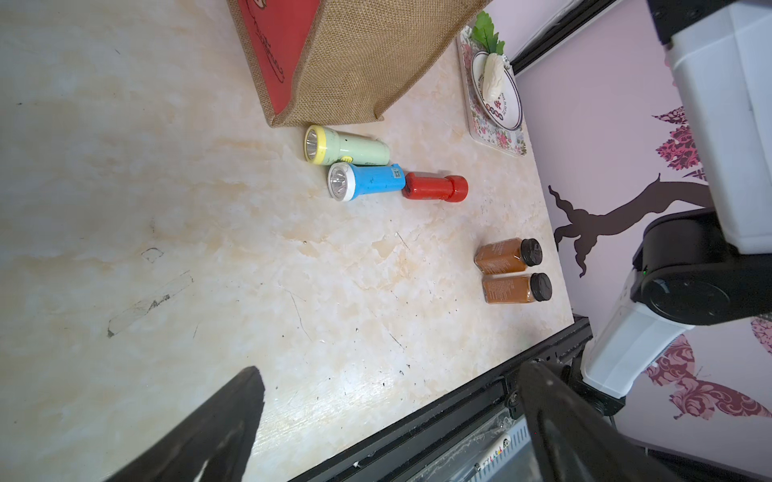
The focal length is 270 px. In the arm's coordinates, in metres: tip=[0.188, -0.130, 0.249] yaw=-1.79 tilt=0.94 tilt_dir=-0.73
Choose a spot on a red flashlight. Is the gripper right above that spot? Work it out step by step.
Red flashlight: pixel (448, 188)
Where the gripper would land: (263, 344)
Error right in the image ≈ 0.257 m
Error up in the image ≈ 0.225 m
Image right, in the arm's axes = (cos(yaw), sin(yaw)) = (cos(-1.79), sin(-1.79)) = (-0.217, -0.976)
Image up, in the arm's axes = (-sin(yaw), cos(yaw)) = (0.976, -0.217)
Move = error right * image right + error up * image up = 0.257 * (-0.217, -0.976) + 0.225 * (0.976, -0.217) = (0.164, -0.300) m
Goal = tip + move = (0.188, -0.130) + (0.164, -0.300) = (0.352, -0.430) m
Distance to move = sqrt(0.164^2 + (-0.300)^2) = 0.342 m
Lined up (within 0.02 m)? 0.342 >= 0.02, so no
